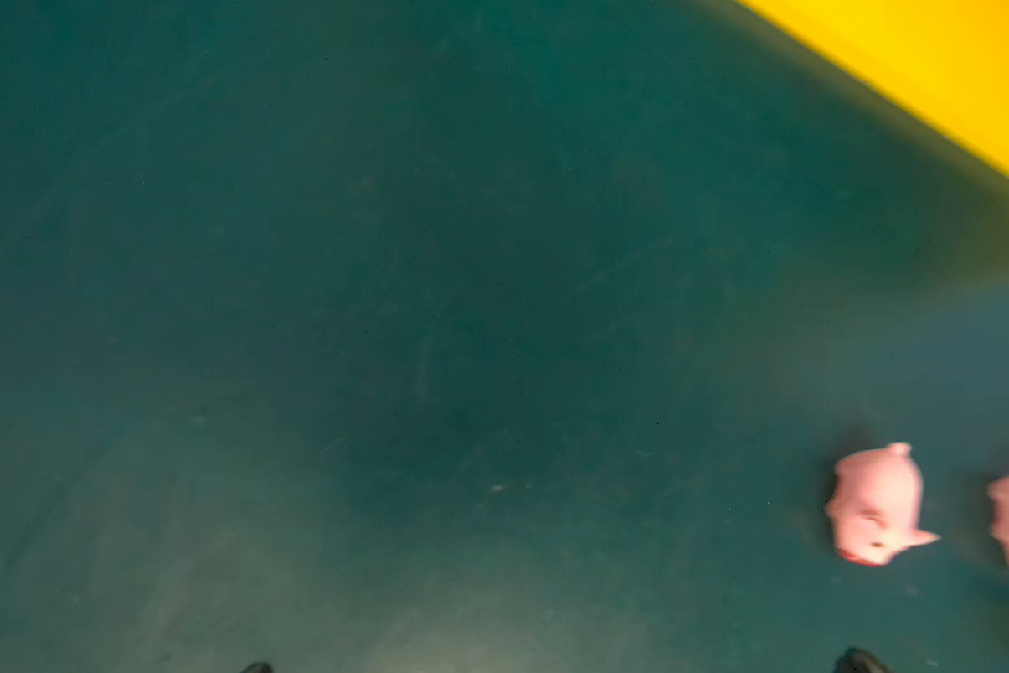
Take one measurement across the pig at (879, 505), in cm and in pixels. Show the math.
Actual size ≈ 3.7 cm
Edges: (831, 520), (921, 494)
Size in pixels = √((921 − 831)² + (520 − 494)²) = 94 px
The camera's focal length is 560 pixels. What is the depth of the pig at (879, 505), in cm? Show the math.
Depth = focal length × actual size / size in pixels = 560 × 3.7 / 94 = 22.0 cm
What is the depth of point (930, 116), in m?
0.302
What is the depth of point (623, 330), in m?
0.230
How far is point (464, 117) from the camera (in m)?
0.223
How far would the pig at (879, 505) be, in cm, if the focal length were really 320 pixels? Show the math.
Depth = focal length × actual size / size in pixels = 320 × 3.7 / 94 = 12.6 cm
